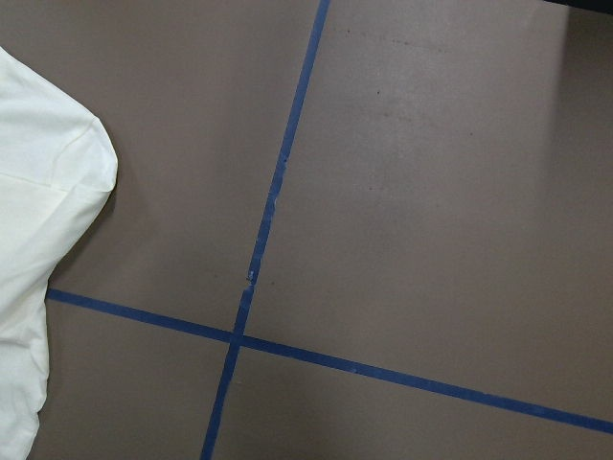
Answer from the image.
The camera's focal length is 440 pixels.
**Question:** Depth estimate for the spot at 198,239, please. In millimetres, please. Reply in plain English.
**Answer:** From the lens, the spot at 198,239 is about 422 mm away.

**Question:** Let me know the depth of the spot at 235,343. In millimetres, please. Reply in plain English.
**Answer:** The distance between the lens and the spot at 235,343 is 406 mm.

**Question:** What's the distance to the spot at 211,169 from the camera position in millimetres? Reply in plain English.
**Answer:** The spot at 211,169 has a depth from the camera of 432 mm.

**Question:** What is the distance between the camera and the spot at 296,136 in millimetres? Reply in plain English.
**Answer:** From the lens, the spot at 296,136 is about 435 mm away.

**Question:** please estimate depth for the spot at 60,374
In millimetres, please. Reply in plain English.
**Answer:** The camera is separated from the spot at 60,374 by 404 mm.

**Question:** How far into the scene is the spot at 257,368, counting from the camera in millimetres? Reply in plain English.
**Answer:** The range from the camera to the spot at 257,368 is 403 mm.

